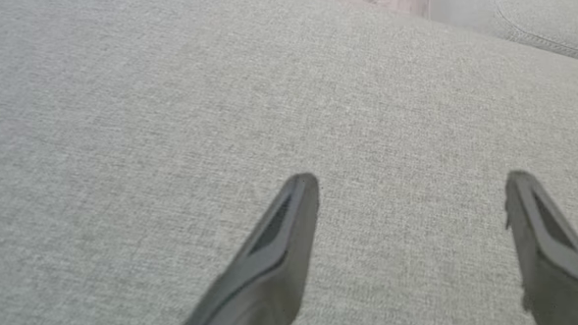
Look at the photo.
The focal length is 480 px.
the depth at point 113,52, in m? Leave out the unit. 0.275
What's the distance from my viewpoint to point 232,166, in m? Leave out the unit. 0.210
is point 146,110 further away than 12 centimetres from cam yep
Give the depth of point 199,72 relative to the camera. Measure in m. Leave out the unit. 0.265
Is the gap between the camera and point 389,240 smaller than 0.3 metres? yep
